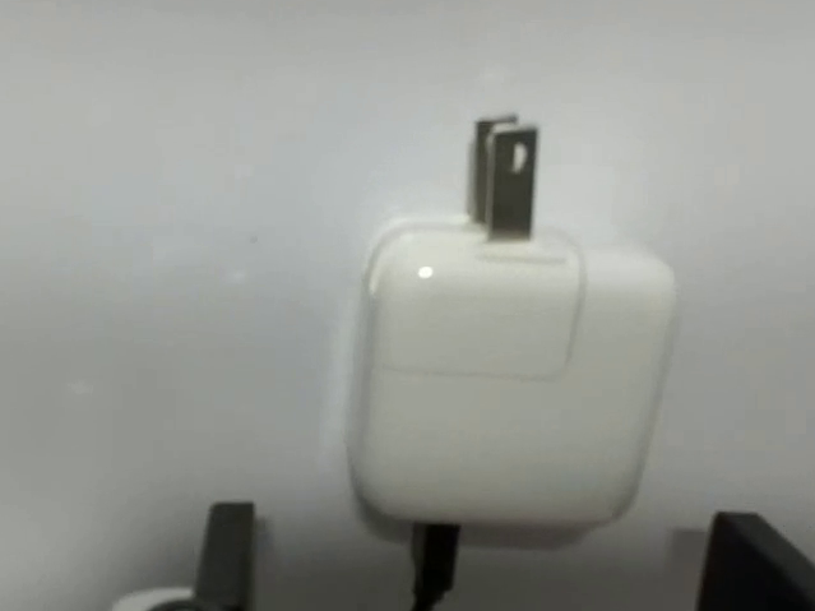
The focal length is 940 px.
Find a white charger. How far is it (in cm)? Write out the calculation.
Position in the image: (508, 402)
Edge pixels: (492, 532), (537, 131)
Size in the image = sqrt((537 - 492)**2 + (532 - 131)**2) = 404 px
Physical size ~ 6.1 cm
Depth = focal length * physical size / size in the image = 940 * 6.1 / 404 = 14.2 cm
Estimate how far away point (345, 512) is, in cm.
18.1
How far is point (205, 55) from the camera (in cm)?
14.5
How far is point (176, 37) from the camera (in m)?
0.14
